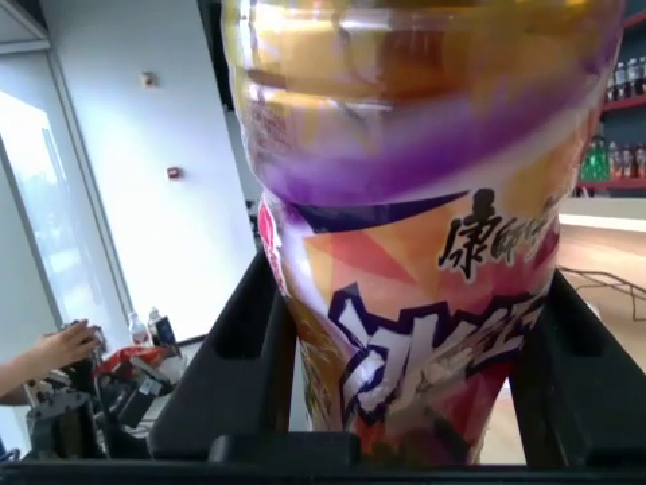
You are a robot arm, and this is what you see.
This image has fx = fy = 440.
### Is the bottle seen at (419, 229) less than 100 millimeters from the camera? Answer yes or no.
Yes.

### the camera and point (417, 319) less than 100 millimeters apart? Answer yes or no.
Yes.

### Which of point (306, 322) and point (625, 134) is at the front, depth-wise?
Point (306, 322).

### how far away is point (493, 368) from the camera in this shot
85 millimeters.

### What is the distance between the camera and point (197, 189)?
3121 millimeters.

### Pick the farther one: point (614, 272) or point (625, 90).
Point (625, 90).

